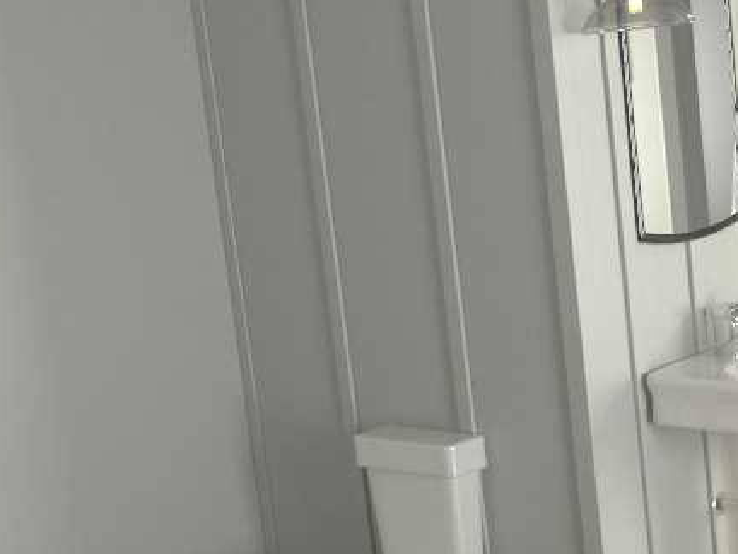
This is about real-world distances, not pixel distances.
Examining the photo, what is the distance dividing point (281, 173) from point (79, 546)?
3.40 feet

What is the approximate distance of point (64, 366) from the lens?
3660mm

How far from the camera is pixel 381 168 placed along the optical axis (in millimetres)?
3511

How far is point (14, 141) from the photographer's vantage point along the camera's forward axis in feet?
11.7

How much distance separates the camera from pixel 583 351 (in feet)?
10.3

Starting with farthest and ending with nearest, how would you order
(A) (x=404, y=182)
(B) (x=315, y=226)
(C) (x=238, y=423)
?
1. (C) (x=238, y=423)
2. (B) (x=315, y=226)
3. (A) (x=404, y=182)

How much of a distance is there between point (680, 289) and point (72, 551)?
1584 millimetres

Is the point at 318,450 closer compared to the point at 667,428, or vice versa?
the point at 667,428

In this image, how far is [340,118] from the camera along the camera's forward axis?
359 centimetres

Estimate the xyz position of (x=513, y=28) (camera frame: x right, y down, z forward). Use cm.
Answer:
(30, -52, 315)

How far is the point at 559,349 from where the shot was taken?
320 cm

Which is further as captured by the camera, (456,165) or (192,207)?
(192,207)

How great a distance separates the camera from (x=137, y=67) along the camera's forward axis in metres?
3.81

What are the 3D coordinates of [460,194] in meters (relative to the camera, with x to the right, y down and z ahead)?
(0.20, -0.18, 3.34)

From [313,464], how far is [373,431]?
37 centimetres

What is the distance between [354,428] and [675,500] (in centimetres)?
82

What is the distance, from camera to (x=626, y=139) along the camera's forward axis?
10.6ft

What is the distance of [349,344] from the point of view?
3.70 m

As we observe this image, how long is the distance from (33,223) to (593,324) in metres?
1.36

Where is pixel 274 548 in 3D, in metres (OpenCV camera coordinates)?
(-0.25, 0.73, 4.05)

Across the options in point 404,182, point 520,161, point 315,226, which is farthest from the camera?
point 315,226

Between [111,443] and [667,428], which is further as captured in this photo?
[111,443]

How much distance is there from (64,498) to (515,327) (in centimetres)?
119
